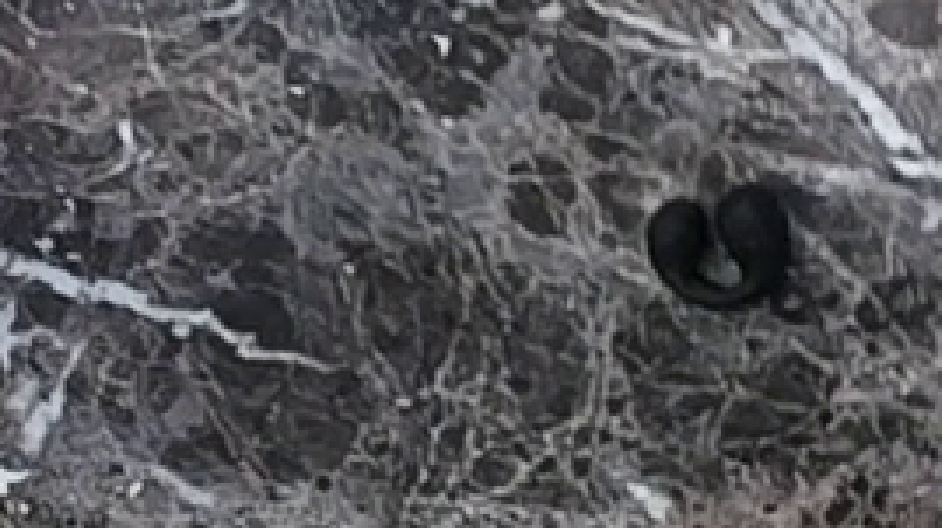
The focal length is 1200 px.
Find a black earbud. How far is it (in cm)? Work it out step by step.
Pixel: (751, 229)
Edges: (654, 264), (788, 237)
Size in pixels = sqrt((788 - 654)**2 + (264 - 237)**2) = 137 px
Real size ~ 2.5 cm
Depth = focal length * real size / size in pixels = 1200 * 2.5 / 137 = 21.9 cm
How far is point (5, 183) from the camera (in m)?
0.28
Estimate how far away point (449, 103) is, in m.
0.26
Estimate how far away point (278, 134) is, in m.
0.27
